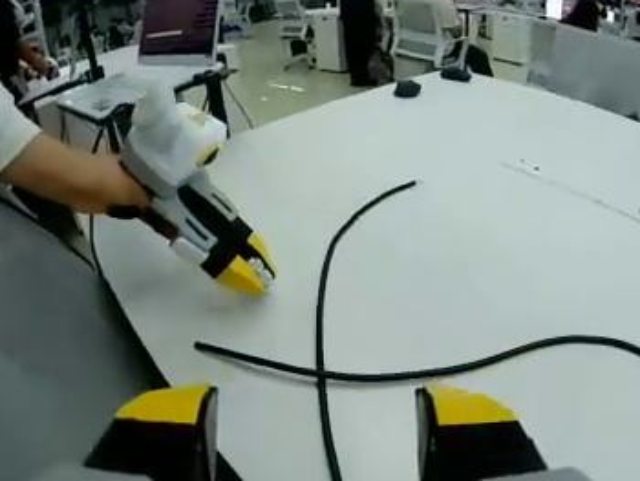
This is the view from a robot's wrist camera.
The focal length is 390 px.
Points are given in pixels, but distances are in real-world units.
Straight-line distance, the spot at x=245, y=72 to the spot at x=335, y=357: 488.4 centimeters.
The spot at x=437, y=8 is more remote from the camera than the spot at x=127, y=74 by 150.4 centimeters.
From the viewpoint of this photo, the spot at x=335, y=357 is 32.0 centimeters away.
The nearer to the camera, of the spot at x=547, y=33 and the spot at x=245, y=72, is the spot at x=547, y=33.
From where the picture was taken, the spot at x=470, y=258 is about 40.7 centimeters away.
